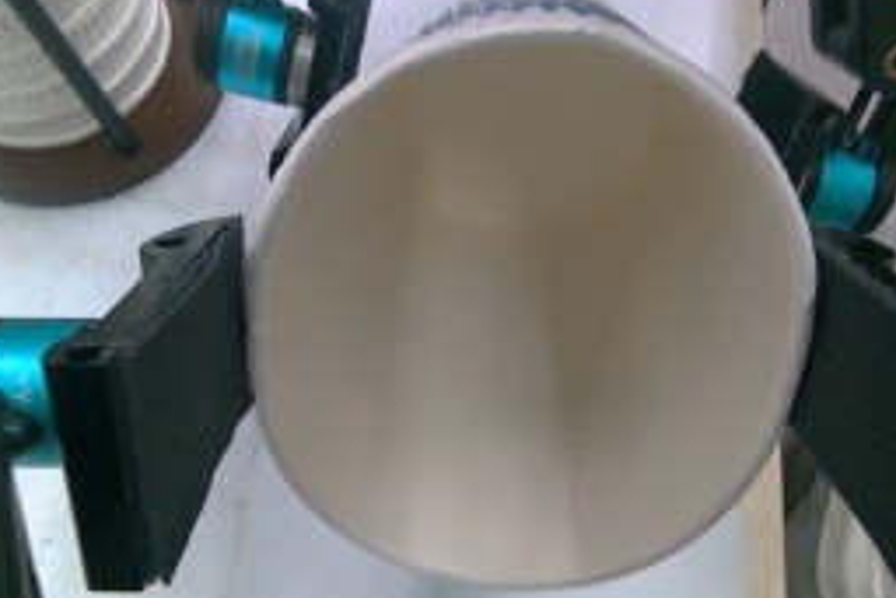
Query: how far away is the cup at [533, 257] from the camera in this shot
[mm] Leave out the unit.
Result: 139
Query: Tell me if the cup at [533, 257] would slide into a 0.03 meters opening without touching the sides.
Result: No.
